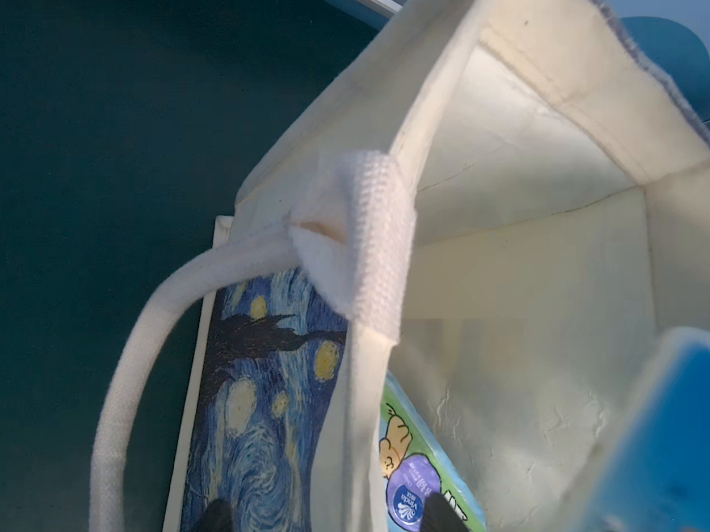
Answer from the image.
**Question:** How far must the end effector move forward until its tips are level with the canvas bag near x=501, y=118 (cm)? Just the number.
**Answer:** 9.3

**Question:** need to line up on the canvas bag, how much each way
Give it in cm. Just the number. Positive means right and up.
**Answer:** (+6.6, +7.5)

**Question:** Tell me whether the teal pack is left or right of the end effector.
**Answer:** right

